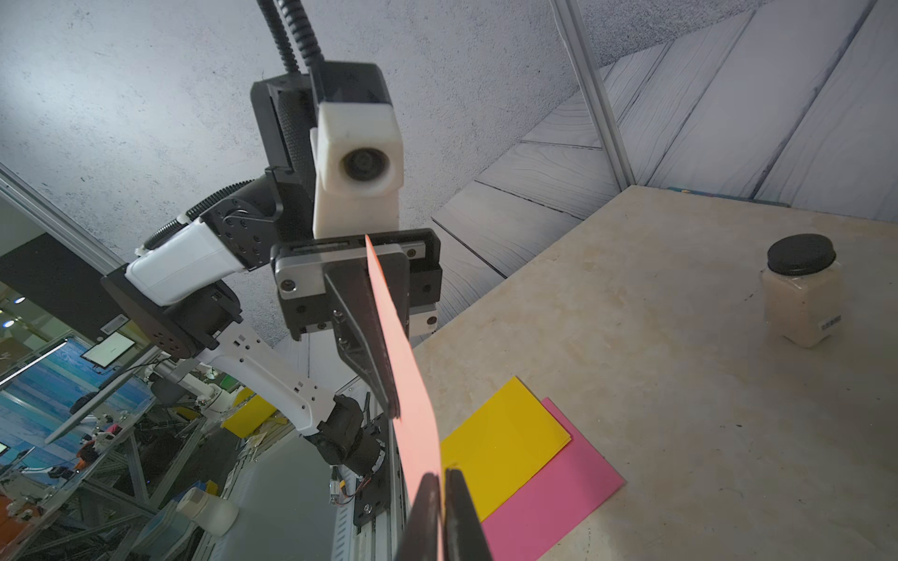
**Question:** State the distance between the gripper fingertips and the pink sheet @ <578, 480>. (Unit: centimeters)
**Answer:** The pink sheet @ <578, 480> is 33.9cm away.

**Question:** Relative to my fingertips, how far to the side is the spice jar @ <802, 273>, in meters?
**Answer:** For the spice jar @ <802, 273>: 0.321m right.

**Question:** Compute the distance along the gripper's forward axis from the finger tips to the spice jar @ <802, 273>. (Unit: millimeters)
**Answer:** Looks like 203mm.

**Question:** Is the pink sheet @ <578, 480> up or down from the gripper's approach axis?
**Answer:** It's down.

